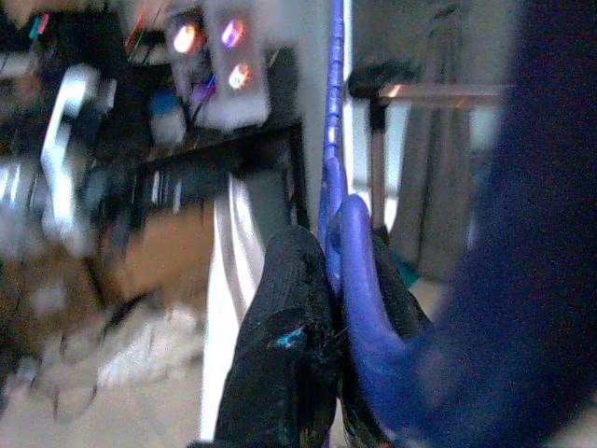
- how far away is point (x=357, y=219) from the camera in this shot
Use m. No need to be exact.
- Estimated at 0.07 m.
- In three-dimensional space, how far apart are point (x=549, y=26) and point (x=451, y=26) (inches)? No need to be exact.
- About 43 in.
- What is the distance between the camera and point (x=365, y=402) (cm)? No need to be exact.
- Looks like 6 cm.
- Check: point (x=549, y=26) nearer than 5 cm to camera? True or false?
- False
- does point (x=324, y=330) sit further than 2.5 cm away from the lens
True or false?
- True
